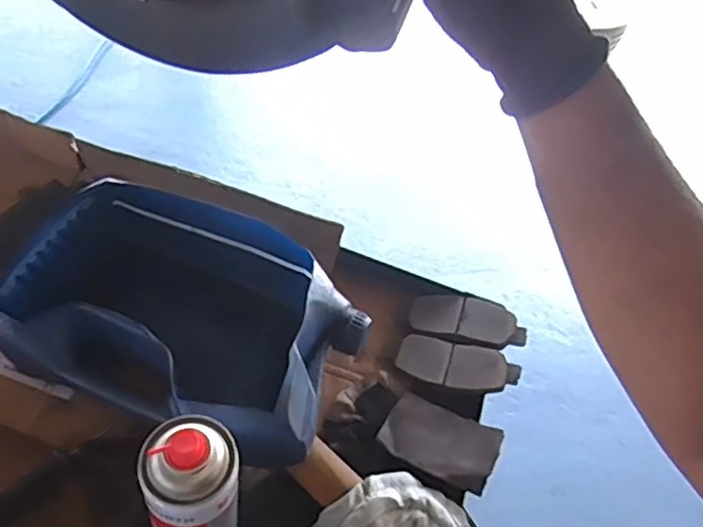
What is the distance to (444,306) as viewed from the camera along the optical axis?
2.370 feet

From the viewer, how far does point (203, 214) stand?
68.6 cm

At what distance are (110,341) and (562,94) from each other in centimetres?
44.1

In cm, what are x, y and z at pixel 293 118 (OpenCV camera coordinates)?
(-19.0, -47.3, 206.5)

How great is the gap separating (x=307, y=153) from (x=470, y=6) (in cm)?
179.6

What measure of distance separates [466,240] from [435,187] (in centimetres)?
17.2

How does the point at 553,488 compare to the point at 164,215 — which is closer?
the point at 164,215

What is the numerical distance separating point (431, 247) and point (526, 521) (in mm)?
757

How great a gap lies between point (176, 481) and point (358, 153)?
1680mm

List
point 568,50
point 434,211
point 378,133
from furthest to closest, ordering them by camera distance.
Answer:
1. point 378,133
2. point 434,211
3. point 568,50

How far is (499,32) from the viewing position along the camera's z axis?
31.4 centimetres

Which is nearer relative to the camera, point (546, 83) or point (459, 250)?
point (546, 83)

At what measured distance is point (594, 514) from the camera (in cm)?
145.3

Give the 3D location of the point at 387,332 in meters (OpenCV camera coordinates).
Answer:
(0.040, 0.078, 0.718)

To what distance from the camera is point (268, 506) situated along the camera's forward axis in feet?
1.92

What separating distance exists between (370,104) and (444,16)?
1.68 metres

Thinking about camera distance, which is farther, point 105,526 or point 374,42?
point 105,526

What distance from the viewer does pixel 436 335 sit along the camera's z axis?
0.70 meters

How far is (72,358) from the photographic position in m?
0.56

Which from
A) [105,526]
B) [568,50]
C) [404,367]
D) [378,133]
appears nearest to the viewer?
[568,50]

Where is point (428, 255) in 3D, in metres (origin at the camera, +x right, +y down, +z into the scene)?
(0.222, -0.023, 1.834)

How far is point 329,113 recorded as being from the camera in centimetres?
202.7

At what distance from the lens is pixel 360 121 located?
2000mm
